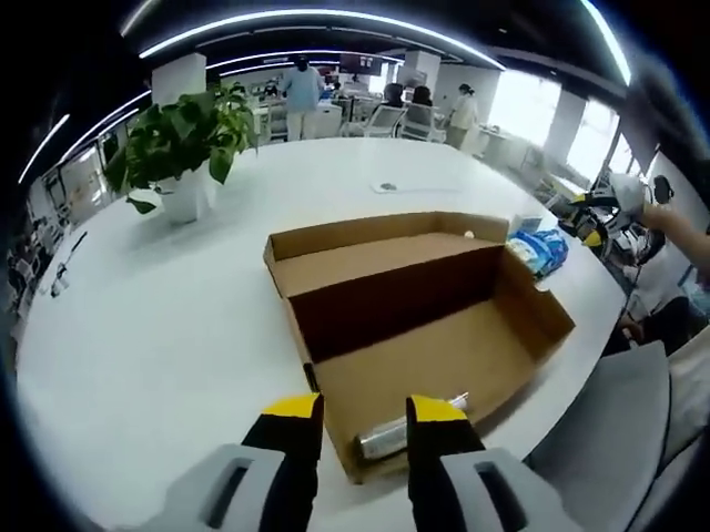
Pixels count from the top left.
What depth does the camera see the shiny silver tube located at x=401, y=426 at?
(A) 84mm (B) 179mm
B

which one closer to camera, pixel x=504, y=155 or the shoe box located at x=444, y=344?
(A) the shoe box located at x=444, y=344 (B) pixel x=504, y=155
A

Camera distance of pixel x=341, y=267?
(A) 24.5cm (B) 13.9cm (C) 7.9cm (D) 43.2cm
A

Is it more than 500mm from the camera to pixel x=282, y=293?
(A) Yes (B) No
B

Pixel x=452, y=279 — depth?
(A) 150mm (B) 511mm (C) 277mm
C

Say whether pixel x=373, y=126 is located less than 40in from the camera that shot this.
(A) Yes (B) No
B

